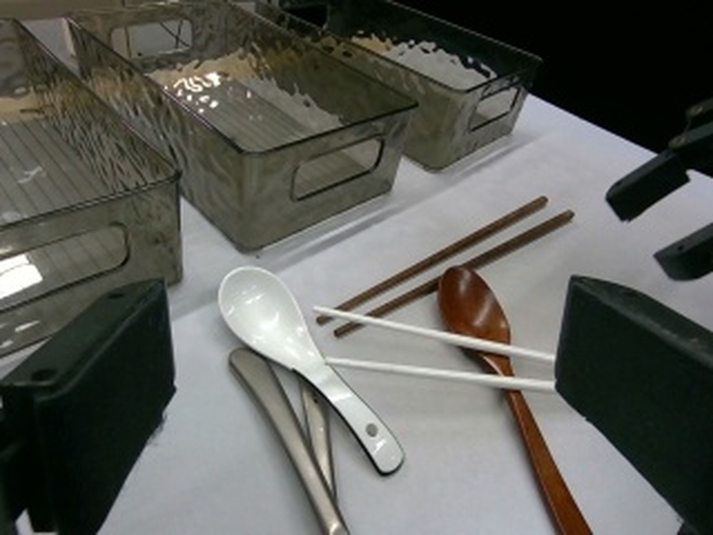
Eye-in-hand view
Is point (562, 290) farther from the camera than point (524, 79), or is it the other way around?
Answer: point (524, 79)
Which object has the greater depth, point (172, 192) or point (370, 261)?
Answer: point (370, 261)
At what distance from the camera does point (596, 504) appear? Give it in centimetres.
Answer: 23.7 centimeters
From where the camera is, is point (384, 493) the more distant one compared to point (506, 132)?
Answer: no
